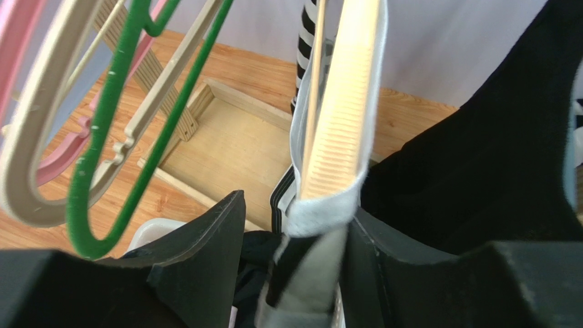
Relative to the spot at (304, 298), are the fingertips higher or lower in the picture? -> higher
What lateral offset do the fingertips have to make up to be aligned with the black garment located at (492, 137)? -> right by 6.9 inches
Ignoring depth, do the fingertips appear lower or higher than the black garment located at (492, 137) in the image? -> lower
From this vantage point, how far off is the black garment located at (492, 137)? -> approx. 9.7 inches
